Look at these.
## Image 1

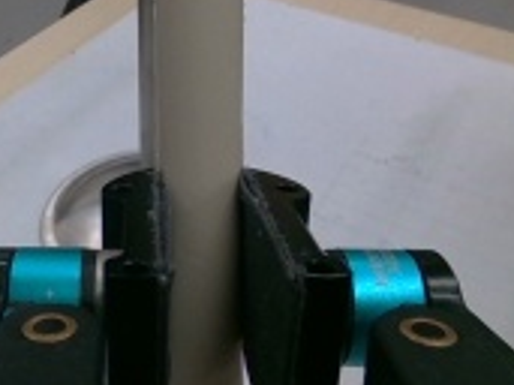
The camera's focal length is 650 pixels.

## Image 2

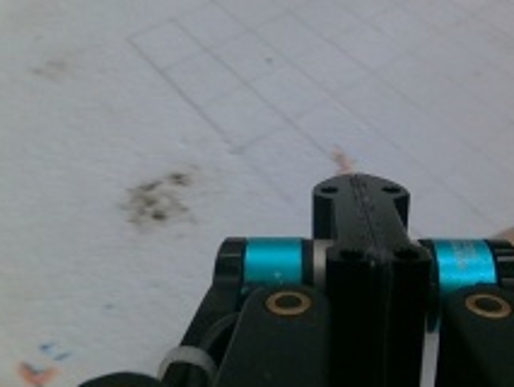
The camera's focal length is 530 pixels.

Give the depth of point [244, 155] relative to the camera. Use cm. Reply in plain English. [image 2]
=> It's roughly 16.6 cm from the lens.
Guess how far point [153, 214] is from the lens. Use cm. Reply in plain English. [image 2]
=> Point [153, 214] sits about 15.4 cm away.
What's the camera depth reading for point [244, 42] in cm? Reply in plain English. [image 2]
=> It's about 20.1 cm away.
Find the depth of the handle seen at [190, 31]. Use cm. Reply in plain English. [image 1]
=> Somewhere near 9.1 cm.
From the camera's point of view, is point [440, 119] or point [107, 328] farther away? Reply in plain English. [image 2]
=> It's point [440, 119].
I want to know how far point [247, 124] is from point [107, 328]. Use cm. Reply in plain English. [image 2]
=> roughly 7.7 cm
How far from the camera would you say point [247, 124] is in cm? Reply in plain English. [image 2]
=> Around 17.4 cm.
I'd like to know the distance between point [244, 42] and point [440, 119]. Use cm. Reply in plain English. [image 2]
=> That's roughly 7.9 cm.
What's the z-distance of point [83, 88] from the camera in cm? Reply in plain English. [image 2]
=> It's 18.7 cm away.
